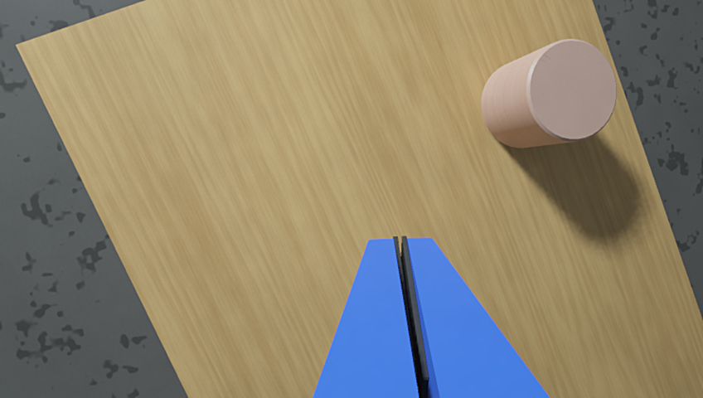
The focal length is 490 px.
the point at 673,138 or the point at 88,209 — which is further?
the point at 673,138

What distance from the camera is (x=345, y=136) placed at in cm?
24.1

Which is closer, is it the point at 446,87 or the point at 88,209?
the point at 88,209

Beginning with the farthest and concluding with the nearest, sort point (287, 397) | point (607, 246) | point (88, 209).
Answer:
point (607, 246) → point (287, 397) → point (88, 209)

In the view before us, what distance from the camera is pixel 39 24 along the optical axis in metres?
0.212

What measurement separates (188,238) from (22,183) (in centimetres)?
7.3

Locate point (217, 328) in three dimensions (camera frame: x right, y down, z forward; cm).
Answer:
(-6.3, 6.1, 23.1)

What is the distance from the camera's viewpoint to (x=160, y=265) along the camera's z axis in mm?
225

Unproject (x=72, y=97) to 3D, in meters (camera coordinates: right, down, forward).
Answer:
(-0.122, -0.045, 0.215)

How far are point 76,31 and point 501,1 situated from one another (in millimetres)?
204

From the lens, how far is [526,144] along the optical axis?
244mm

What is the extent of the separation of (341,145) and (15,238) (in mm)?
150

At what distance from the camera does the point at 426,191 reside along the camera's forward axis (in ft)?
0.821

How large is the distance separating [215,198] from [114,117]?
0.185ft

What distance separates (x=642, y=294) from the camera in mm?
279

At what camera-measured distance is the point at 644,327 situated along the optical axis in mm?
280

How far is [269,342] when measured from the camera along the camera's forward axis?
237 millimetres
